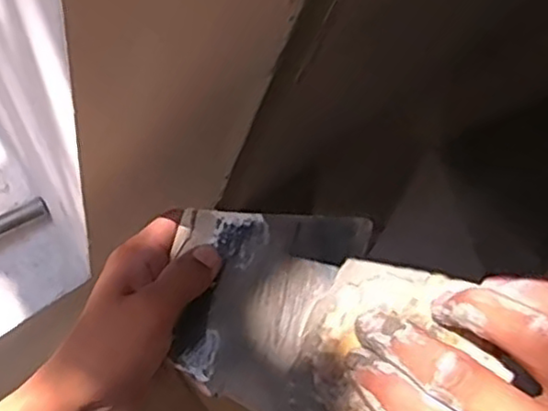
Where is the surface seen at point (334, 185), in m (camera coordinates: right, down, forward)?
(0.050, -0.017, 0.673)

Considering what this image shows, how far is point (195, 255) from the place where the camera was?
35.2cm

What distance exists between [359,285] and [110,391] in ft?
0.420

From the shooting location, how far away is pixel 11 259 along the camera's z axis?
547 mm

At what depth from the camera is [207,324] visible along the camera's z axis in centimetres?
34.2

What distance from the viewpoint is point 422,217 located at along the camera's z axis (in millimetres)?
702

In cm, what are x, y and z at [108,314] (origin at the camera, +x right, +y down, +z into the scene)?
(-8.0, 5.4, 31.5)

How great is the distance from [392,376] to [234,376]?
0.081 meters

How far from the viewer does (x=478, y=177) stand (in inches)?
28.61

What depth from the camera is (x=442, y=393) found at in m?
0.262

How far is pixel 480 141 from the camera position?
29.12 inches

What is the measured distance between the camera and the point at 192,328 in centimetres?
34.3

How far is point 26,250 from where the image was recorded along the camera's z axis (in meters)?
0.552

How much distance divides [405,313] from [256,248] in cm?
8.4

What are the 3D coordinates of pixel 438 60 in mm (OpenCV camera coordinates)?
(131, -123, 658)

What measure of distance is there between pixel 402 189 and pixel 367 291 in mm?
396

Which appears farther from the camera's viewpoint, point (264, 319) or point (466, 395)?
point (264, 319)

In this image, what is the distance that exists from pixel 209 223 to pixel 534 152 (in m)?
0.454

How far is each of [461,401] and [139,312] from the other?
140 millimetres
